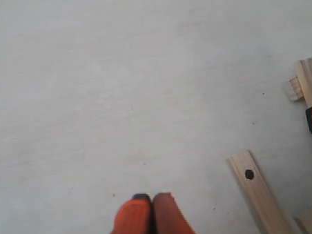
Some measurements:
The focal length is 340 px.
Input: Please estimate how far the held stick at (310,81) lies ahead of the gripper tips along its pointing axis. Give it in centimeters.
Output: about 20.0 cm
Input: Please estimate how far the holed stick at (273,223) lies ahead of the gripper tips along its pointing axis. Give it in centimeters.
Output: about 11.5 cm
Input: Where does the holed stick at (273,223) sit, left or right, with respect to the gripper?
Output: right
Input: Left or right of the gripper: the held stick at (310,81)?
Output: right
